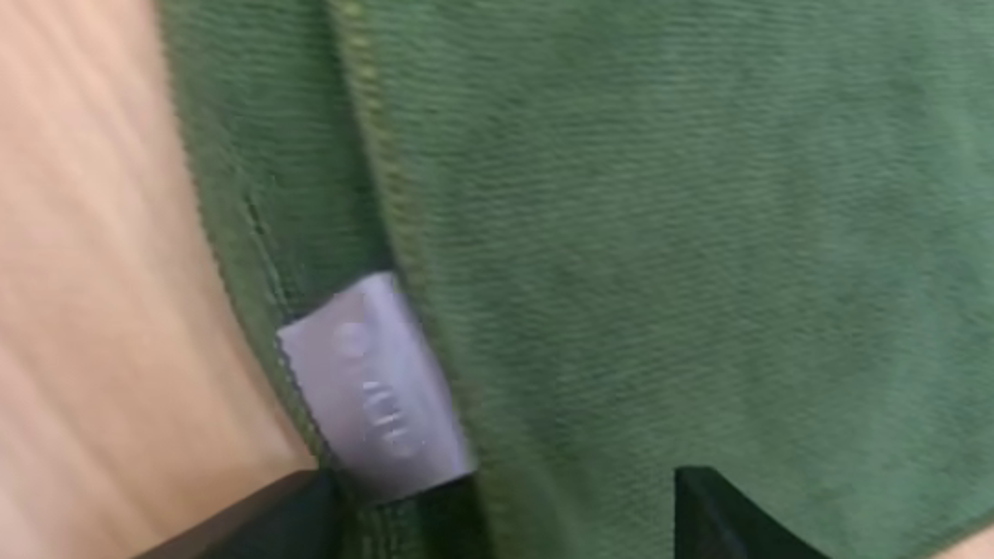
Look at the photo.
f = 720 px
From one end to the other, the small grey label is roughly 3.6 cm.
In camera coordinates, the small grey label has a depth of 12.2 cm.
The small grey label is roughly 2.2 cm across.
